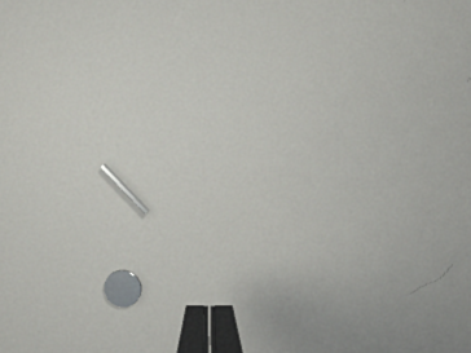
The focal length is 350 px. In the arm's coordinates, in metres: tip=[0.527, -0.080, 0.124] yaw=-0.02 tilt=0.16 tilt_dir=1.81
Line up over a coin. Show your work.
Coin: pixel (122, 287)
Going straight down, the gripper lands at: (212, 282)
Gap right in the picture: about -0.049 m
Gap up in the picture: about -0.002 m
Picture right, in the arm's axes = (cos(yaw), sin(yaw)) = (cos(-0.02), sin(-0.02)) = (1.000, -0.020)
Picture up, in the arm's axes = (-sin(yaw), cos(yaw)) = (0.020, 1.000)
Move = gap right * picture right + gap up * picture up = -0.049 * (1.000, -0.020) + (-0.002) * (0.020, 1.000) = (-0.049, -0.001) m
Goal = tip + move = (0.527, -0.080) + (-0.049, -0.001) = (0.478, -0.081) m
Distance to move = sqrt((-0.049)^2 + (-0.001)^2) = 0.049 m
Lined up to begin with (within 0.02 m)? 0.049 >= 0.02, so no
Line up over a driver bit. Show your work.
Driver bit: pixel (124, 188)
Going straight down, the gripper lands at: (212, 282)
Gap right in the picture: about -0.046 m
Gap up in the picture: about 0.052 m
Picture right, in the arm's axes = (cos(yaw), sin(yaw)) = (cos(-0.02), sin(-0.02)) = (1.000, -0.020)
Picture up, in the arm's axes = (-sin(yaw), cos(yaw)) = (0.020, 1.000)
Move = gap right * picture right + gap up * picture up = -0.046 * (1.000, -0.020) + 0.052 * (0.020, 1.000) = (-0.045, 0.053) m
Goal = tip + move = (0.527, -0.080) + (-0.045, 0.053) = (0.482, -0.027) m
Distance to move = sqrt((-0.045)^2 + 0.053^2) = 0.070 m
Lined up to begin with (within 0.02 m)? 0.070 >= 0.02, so no
